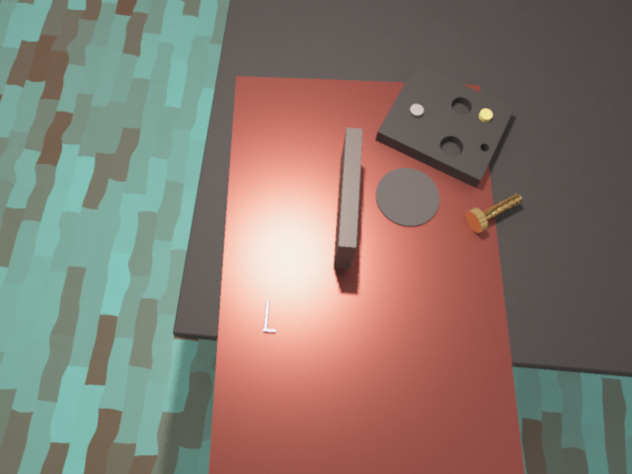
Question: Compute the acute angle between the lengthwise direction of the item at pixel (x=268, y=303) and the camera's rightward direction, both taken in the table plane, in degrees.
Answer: 87 degrees

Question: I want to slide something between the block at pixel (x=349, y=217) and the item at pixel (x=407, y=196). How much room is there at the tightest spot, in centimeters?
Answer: 4 centimeters

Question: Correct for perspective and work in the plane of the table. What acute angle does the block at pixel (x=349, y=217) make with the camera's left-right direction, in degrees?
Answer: 86 degrees

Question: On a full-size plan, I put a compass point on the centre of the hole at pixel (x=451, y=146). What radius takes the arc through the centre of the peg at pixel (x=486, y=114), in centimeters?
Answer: 8 centimeters

